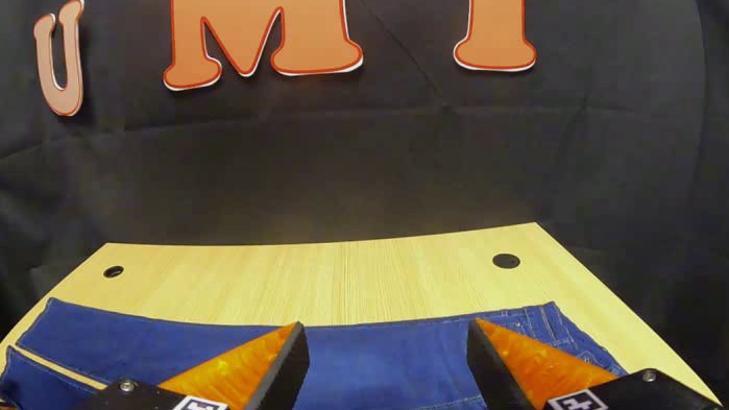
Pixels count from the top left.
- For the log: distance between the surface at 544,76 and the surface at 298,329?
- ~24.2 inches
- How much distance separates the camera from the surface at 631,239?
- ~23.6 inches
- Find which of the surface at 298,329 and the surface at 394,2 lies farther from the camera.
- The surface at 394,2
